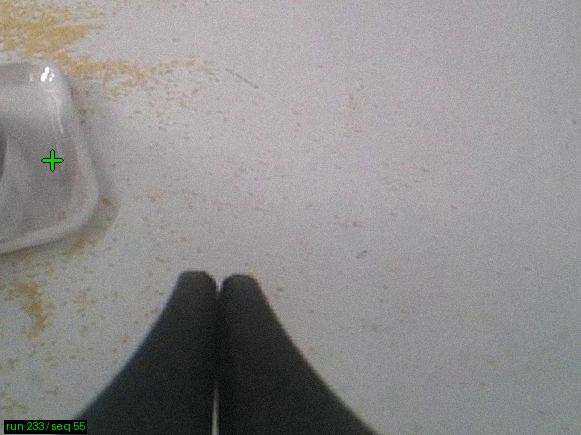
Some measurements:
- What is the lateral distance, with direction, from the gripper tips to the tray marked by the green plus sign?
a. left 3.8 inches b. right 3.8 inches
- a. left 3.8 inches
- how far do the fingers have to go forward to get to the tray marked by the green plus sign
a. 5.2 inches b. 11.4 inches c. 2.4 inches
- b. 11.4 inches
